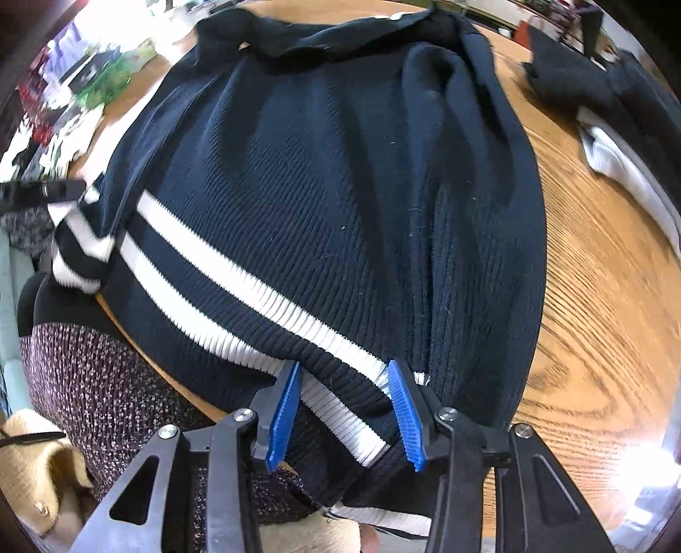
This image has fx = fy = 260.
Prompt: How far away from the viewer does the spot at pixel 510,313 sit? Use centimeters.
Response: The spot at pixel 510,313 is at a depth of 12.0 cm.

Prompt: Tell me if the spot at pixel 438,340 is nearer to the camera than 22 cm.
Response: Yes.

Prompt: Estimate the distance from the camera to the spot at pixel 439,317. Use centimeters.
Response: The spot at pixel 439,317 lies at roughly 11.6 cm from the camera.

Prompt: whats closer to the camera the spot at pixel 157,351 or the spot at pixel 364,482
Response: Of the spot at pixel 157,351 and the spot at pixel 364,482, the lower depth value goes to the spot at pixel 364,482.

Prompt: Distance of the spot at pixel 462,249 from the lens? Use centimeters.
Response: The camera sees the spot at pixel 462,249 at a depth of 12.2 cm.

Prompt: camera to the spot at pixel 356,311 distance pls
Use centimeters.
Response: The depth at the spot at pixel 356,311 is 11.8 cm.

Prompt: The spot at pixel 364,482 is how far from the spot at pixel 510,313? Use centimeters.
Response: Going straight from the spot at pixel 510,313 to the spot at pixel 364,482 covers 11.5 cm.

